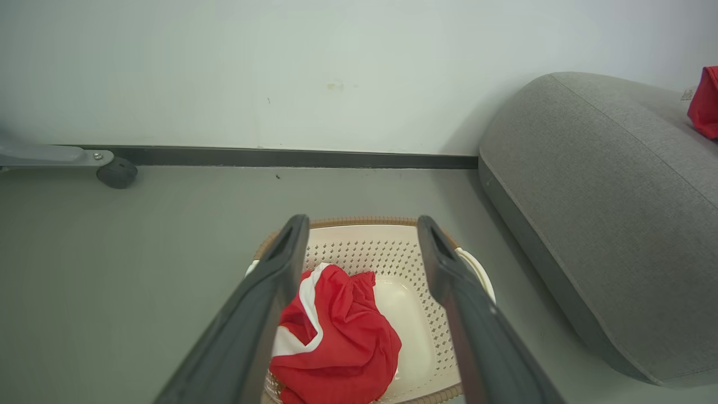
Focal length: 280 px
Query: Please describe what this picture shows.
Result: The picture shows a gripper above a light-coloured basket containing a red and white cloth, on a grey floor beside a grey upholstered piece of furniture and a white wall.
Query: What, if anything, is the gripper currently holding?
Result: Nothing; it appears empty.
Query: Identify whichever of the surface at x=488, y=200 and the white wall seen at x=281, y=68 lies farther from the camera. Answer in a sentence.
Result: Of the surface at x=488, y=200 and the white wall seen at x=281, y=68, the more remote from the camera is the surface at x=488, y=200.
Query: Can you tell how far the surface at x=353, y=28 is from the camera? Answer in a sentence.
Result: From where the picture was taken, the surface at x=353, y=28 is about 45.0 centimetres away.
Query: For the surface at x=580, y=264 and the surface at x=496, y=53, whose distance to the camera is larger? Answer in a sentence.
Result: Depth comparison of the surface at x=580, y=264 and the surface at x=496, y=53: the farther is the surface at x=496, y=53.
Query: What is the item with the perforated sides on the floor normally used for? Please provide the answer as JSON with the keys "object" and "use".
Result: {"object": "basket", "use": "holding or carrying items such as laundry"}
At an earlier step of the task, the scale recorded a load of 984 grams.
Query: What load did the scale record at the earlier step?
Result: The scale recorded a load of 984 grams.
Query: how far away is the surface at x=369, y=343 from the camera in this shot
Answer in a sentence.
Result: The surface at x=369, y=343 sits 39.0 centimetres from the camera.
